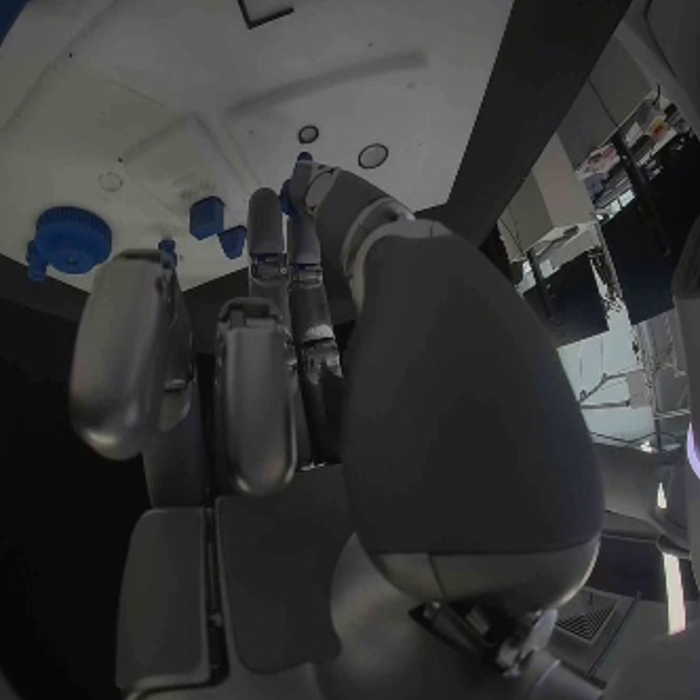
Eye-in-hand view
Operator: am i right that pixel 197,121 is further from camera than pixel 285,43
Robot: Yes
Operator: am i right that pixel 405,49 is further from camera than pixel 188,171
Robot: No
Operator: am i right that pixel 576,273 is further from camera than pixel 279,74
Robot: Yes
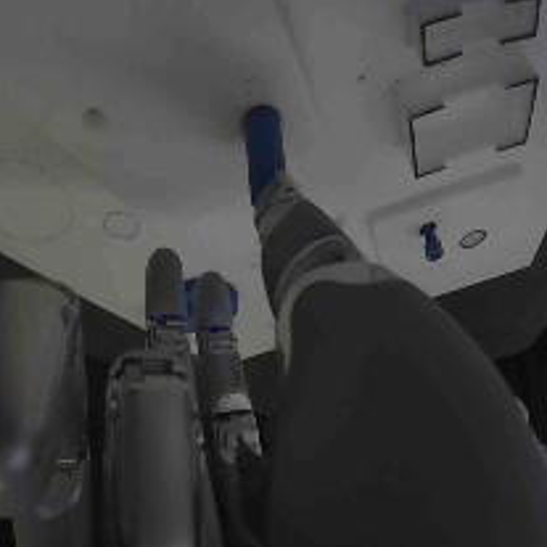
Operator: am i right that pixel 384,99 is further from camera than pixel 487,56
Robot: Yes
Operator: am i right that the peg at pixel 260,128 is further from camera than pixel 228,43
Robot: Yes
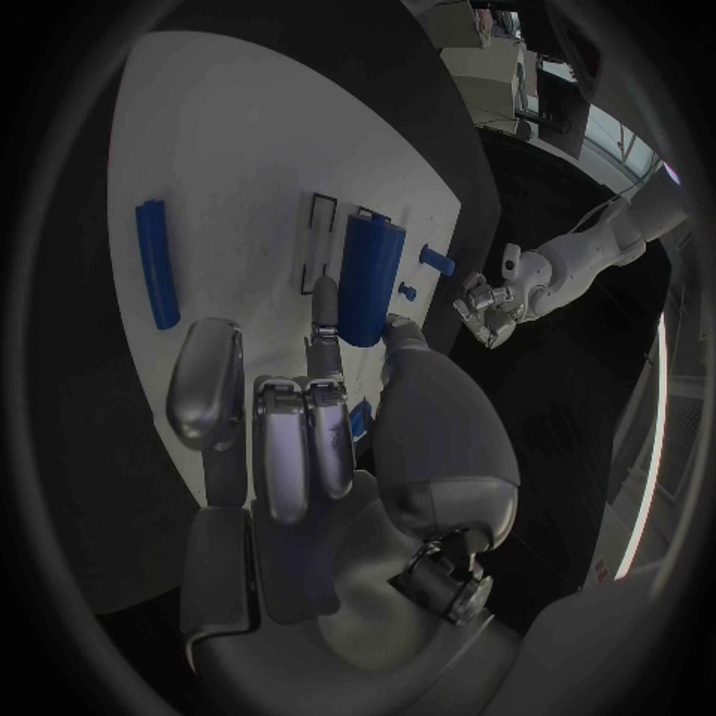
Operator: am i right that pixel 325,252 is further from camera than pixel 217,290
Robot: Yes
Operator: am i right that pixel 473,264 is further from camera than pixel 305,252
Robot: Yes
